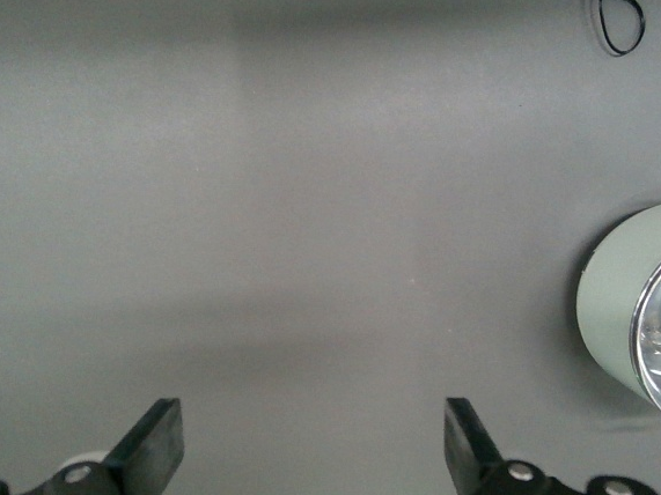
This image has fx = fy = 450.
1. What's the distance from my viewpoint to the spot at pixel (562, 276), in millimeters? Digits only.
574
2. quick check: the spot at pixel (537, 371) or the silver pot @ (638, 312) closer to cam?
silver pot @ (638, 312)
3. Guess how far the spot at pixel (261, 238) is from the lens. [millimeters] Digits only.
576
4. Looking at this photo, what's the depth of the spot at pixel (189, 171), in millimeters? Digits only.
563
